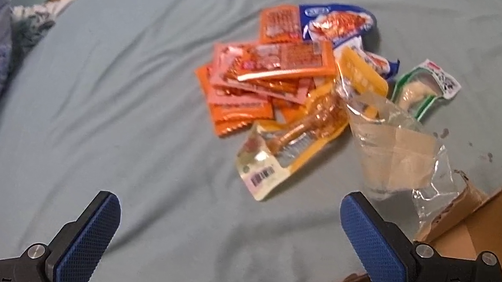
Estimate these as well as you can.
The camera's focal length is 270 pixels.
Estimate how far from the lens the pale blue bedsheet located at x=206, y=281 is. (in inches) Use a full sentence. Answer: Along the camera's viewing axis, the pale blue bedsheet located at x=206, y=281 is 8.2 in out.
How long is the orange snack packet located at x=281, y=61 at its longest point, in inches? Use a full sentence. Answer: Based on the photo, the length of the orange snack packet located at x=281, y=61 is estimated at 4.6 in.
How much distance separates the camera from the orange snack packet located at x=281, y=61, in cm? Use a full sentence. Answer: Along the camera's viewing axis, the orange snack packet located at x=281, y=61 is 29.4 cm out.
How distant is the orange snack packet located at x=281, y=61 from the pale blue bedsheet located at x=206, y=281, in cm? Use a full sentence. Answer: The direct distance between the pale blue bedsheet located at x=206, y=281 and the orange snack packet located at x=281, y=61 works out to 24.0 cm.
